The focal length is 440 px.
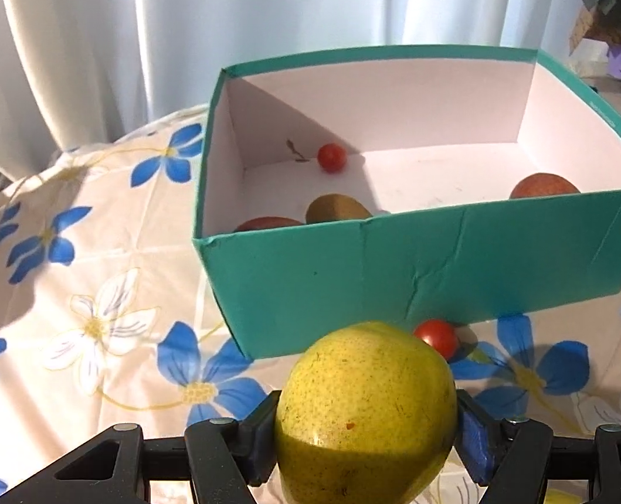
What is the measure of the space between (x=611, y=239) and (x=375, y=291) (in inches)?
5.98

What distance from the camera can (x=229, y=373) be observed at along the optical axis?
0.27 m

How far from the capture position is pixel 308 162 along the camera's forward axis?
0.40 m

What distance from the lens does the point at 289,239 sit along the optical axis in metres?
0.20

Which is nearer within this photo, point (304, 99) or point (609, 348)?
point (609, 348)

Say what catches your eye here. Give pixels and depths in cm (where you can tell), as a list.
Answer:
- yellow-green pear (366,417): 10.2 cm
- kiwi (338,209)
- cherry tomato (332,157): 38.0 cm
- teal box (424,271): 22.4 cm

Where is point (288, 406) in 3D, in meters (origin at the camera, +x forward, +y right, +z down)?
(0.112, -0.007, 0.041)

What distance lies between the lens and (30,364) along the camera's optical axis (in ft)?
0.93

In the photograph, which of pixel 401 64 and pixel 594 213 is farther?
pixel 401 64

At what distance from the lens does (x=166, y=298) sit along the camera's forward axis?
315 millimetres

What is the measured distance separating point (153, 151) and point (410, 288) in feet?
1.14

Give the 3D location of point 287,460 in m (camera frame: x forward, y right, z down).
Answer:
(0.108, -0.007, 0.055)

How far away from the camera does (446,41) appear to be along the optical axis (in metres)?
0.55

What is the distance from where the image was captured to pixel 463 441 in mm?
110

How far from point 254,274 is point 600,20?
1.537ft

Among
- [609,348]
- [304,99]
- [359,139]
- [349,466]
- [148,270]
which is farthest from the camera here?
[359,139]

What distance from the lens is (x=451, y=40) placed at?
0.55 m

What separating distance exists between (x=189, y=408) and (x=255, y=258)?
11.7 centimetres
